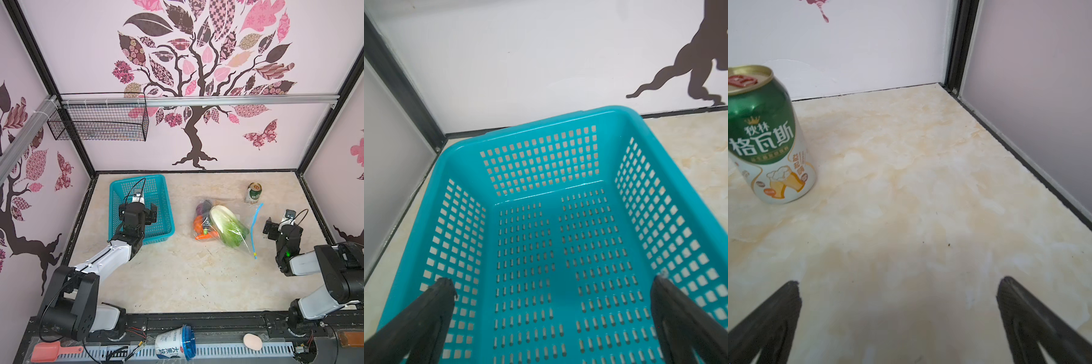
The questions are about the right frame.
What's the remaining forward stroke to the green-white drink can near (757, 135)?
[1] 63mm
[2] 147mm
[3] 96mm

[3]

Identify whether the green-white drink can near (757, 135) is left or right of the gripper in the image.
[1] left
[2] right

[1]

